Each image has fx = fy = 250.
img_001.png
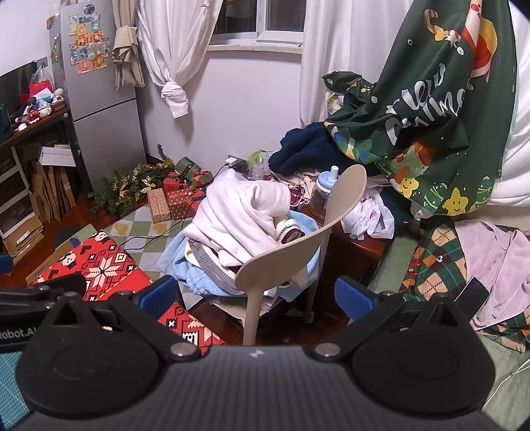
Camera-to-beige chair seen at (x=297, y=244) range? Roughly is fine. About 30cm.
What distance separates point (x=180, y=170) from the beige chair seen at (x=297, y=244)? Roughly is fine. About 122cm.
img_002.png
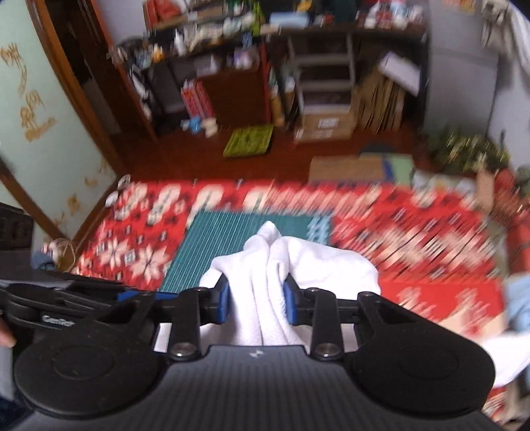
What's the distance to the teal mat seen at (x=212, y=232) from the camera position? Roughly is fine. About 53cm.
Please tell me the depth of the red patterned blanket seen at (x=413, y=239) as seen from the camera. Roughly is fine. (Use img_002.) About 40cm.
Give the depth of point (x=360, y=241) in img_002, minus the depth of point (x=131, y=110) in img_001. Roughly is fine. -94cm.
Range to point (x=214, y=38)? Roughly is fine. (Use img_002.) About 125cm.
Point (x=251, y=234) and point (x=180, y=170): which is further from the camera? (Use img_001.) Point (x=180, y=170).
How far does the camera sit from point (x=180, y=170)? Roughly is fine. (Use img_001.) About 136cm.
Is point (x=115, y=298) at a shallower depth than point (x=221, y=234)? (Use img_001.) Yes.
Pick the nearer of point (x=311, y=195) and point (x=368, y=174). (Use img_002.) Point (x=311, y=195).
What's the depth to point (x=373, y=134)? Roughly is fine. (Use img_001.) About 52cm.
